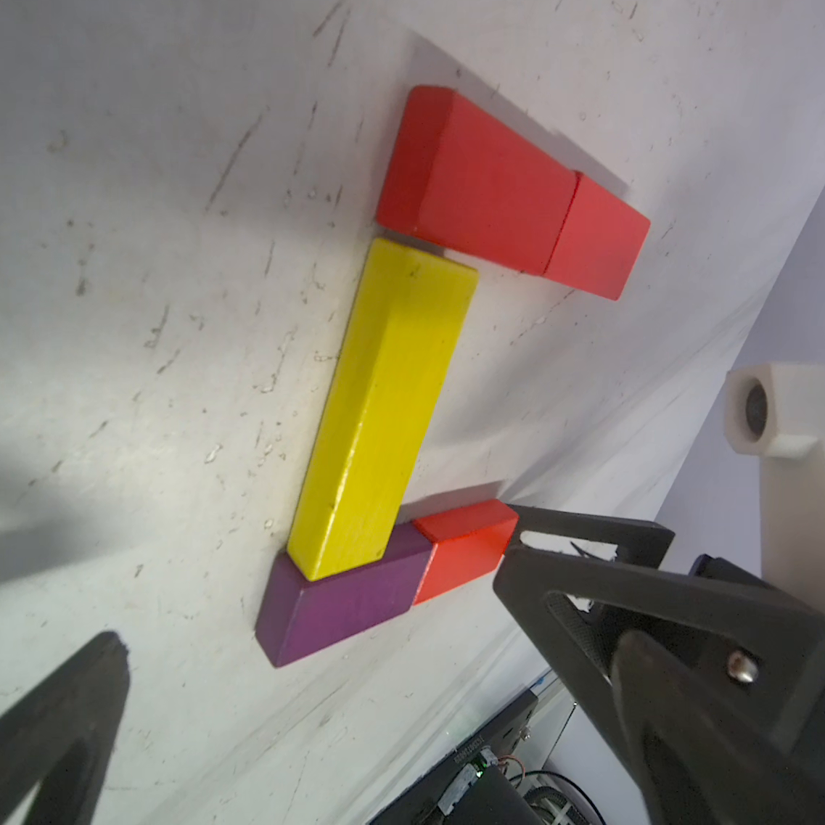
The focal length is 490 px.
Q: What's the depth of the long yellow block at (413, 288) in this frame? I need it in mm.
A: Approx. 116 millimeters.
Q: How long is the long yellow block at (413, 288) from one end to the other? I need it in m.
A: Approx. 0.09 meters.
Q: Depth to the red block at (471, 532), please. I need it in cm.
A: Approx. 19 centimeters.
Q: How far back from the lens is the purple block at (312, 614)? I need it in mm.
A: Approx. 145 millimeters.
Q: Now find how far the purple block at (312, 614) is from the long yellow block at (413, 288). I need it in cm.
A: Approx. 9 centimeters.
